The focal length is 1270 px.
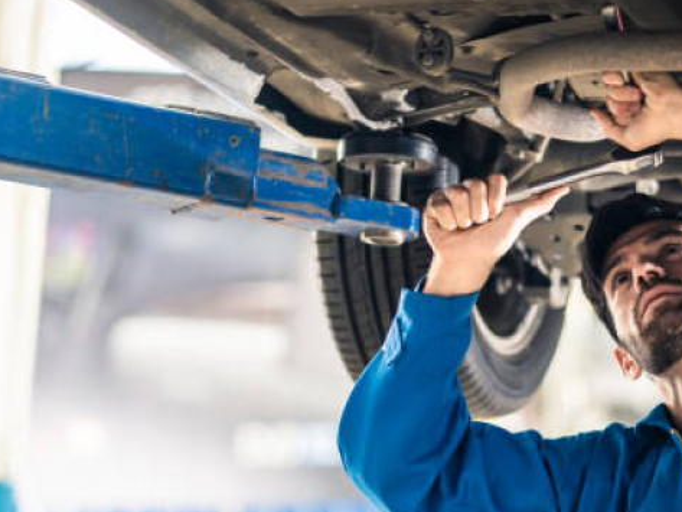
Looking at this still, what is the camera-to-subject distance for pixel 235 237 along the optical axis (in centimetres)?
1152

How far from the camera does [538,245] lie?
2.46 meters

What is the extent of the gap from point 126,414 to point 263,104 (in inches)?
374

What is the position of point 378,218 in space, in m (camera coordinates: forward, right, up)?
(1.90, 0.06, 0.06)

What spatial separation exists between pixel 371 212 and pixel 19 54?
369 centimetres

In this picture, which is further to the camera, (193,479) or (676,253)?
(193,479)

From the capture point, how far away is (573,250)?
2436 mm

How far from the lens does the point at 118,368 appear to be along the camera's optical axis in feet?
36.9

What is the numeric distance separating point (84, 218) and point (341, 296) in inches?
350

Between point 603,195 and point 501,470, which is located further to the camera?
point 603,195

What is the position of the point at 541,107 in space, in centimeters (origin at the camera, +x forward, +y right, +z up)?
(180, 28, 21)

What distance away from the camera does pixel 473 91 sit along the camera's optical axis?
189 cm

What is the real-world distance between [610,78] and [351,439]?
673 millimetres

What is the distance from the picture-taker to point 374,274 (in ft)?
7.80

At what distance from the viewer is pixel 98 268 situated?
1110 centimetres

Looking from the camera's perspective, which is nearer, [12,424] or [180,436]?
[12,424]

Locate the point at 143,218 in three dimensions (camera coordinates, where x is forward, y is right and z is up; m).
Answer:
(11.31, -1.73, 0.33)

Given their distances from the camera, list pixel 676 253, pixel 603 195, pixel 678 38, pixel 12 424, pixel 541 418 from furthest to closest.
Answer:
pixel 541 418 → pixel 12 424 → pixel 603 195 → pixel 676 253 → pixel 678 38

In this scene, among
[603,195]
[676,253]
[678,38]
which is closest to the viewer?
[678,38]

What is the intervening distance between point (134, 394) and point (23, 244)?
247 inches

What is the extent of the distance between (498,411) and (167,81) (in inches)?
179

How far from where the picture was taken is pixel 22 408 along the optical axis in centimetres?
513

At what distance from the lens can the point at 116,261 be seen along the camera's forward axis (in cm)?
1115
